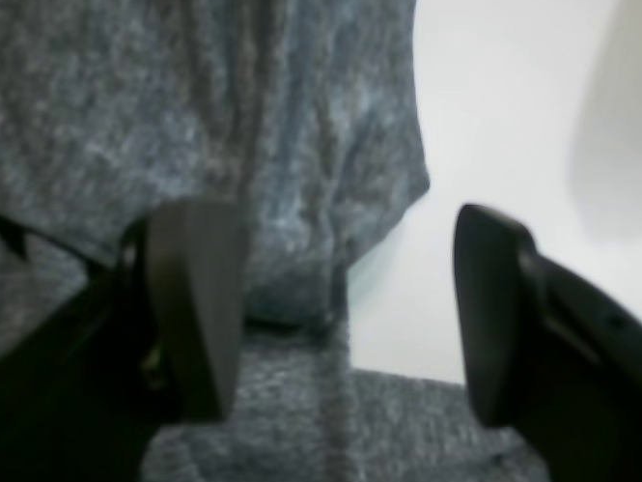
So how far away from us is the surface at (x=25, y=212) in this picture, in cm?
about 14.9 cm

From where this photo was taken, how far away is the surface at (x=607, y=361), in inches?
about 2.6 in

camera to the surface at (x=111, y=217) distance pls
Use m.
about 0.154 m

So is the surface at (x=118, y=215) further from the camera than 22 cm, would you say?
no

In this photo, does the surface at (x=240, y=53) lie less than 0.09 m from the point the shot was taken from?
no

